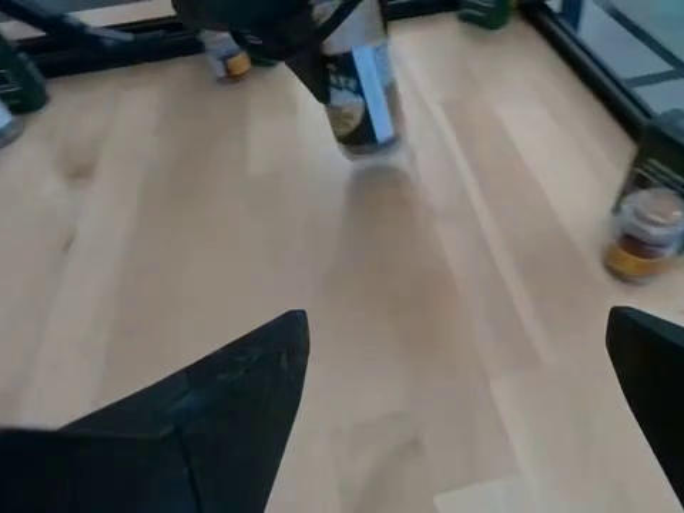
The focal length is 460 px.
How long is the small jar at <653, 221>? A rough figure will do. Don't use digits. Six centimetres.
How broad is the small jar at <653, 221>? A rough figure will do. Don't use digits. Four centimetres.
